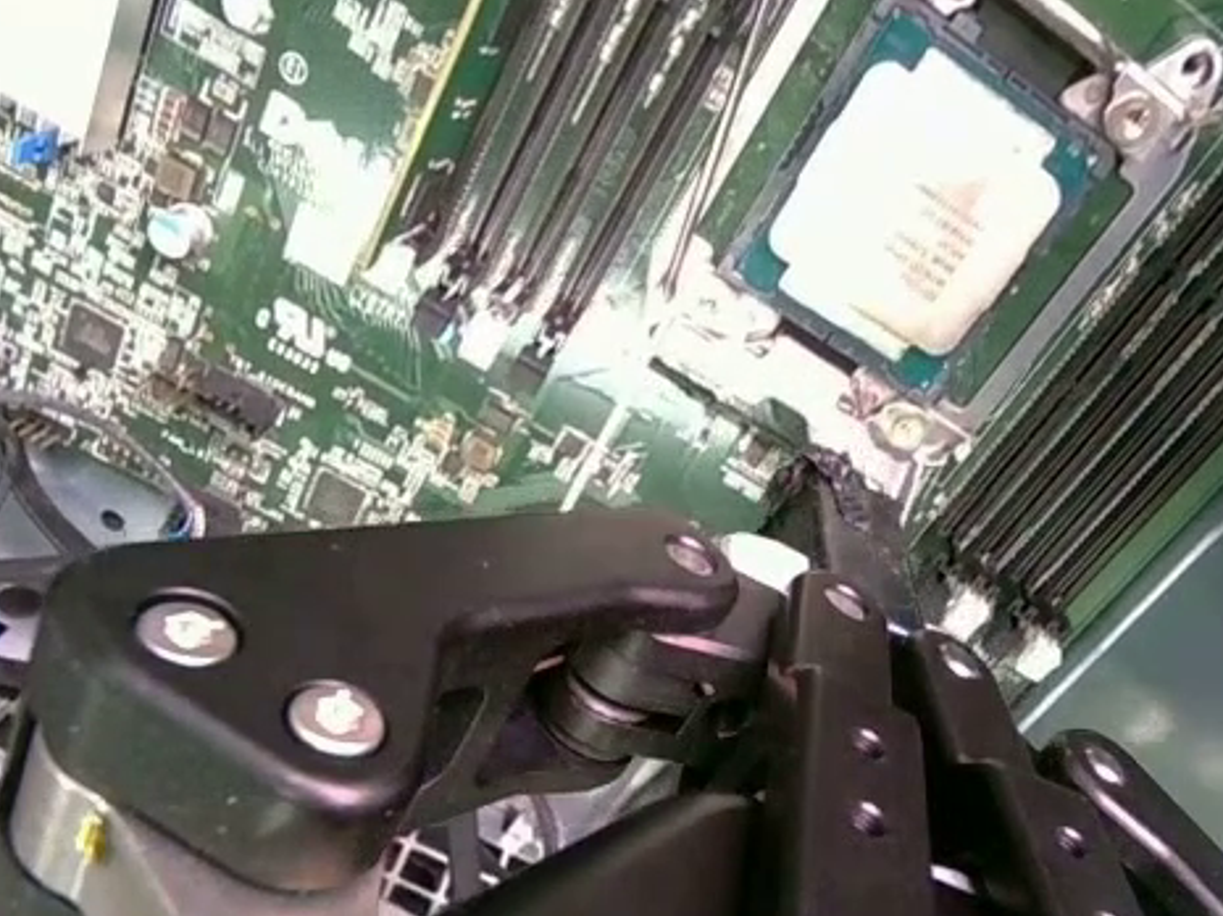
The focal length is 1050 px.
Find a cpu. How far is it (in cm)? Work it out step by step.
Location: (929, 206)
Edge pixels: (836, 327), (996, 92)
Apparent size = √((996 - 836)² + (327 - 92)²) = 284 px
Real size ≈ 5.0 cm
Depth = focal length · real size / apparent size = 1050 · 5.0 / 284 = 18.5 cm
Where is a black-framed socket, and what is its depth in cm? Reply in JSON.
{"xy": [1066, 280], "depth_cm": 20.4}
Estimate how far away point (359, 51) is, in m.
0.191
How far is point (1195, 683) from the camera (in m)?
0.208
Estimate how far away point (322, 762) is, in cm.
6.9
